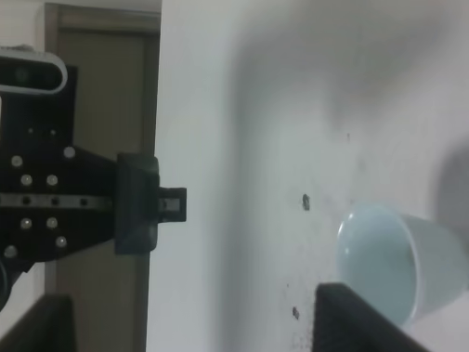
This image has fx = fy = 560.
the back teacup side relative to gripper (left/right): Right
jaw tips to the back teacup forward along the gripper's pointing direction: 5 inches
